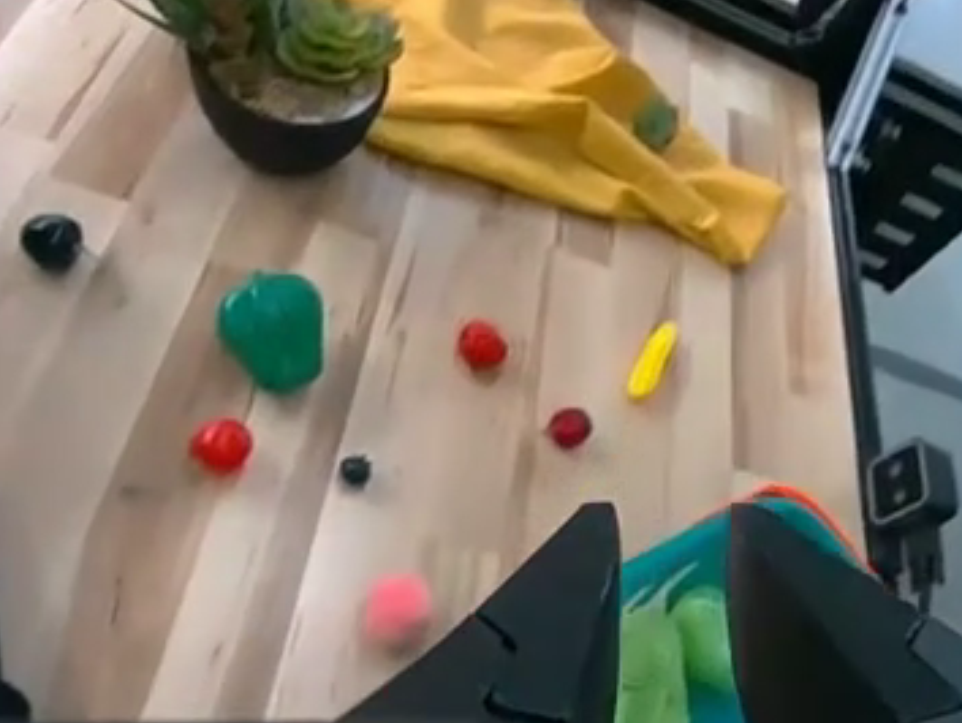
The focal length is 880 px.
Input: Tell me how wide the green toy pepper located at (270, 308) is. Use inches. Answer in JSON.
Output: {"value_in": 2}
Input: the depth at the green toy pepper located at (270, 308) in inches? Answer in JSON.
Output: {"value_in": 16}
